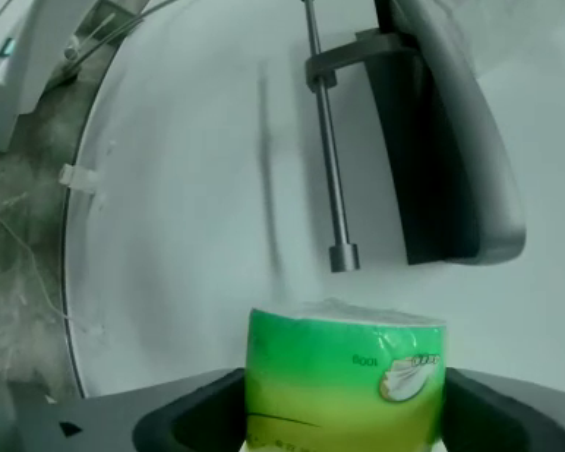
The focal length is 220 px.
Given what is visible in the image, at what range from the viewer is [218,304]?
10.00 inches

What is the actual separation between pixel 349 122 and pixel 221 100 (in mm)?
206

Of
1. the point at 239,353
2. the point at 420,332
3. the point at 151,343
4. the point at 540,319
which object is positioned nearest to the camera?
the point at 420,332

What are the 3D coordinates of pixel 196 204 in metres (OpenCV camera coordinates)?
(-0.113, -0.030, 0.300)

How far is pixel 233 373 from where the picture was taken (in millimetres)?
72

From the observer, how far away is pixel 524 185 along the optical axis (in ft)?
0.39

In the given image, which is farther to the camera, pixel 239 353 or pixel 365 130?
pixel 239 353

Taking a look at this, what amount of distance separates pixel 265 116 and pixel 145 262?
28.4 cm

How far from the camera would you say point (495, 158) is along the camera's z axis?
68mm

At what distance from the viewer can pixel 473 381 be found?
0.04 metres

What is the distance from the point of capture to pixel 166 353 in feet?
0.98

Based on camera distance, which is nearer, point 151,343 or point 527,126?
point 527,126

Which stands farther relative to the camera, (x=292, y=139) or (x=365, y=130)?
(x=292, y=139)

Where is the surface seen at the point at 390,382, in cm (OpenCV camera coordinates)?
(2.7, 4.3, 4.5)

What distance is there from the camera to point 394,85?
0.19 metres

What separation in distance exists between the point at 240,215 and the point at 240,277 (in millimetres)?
68

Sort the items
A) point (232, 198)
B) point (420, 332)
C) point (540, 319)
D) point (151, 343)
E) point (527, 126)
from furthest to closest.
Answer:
point (151, 343) > point (232, 198) > point (527, 126) > point (540, 319) > point (420, 332)

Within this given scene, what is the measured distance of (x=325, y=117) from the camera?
5.34 inches

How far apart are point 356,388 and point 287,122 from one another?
260 millimetres

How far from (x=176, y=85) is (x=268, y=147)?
1.033ft

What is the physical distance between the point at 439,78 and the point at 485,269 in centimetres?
14.6

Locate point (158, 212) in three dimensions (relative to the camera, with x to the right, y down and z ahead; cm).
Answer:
(-19.3, -2.4, 34.6)

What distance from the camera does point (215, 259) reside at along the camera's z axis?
0.872ft
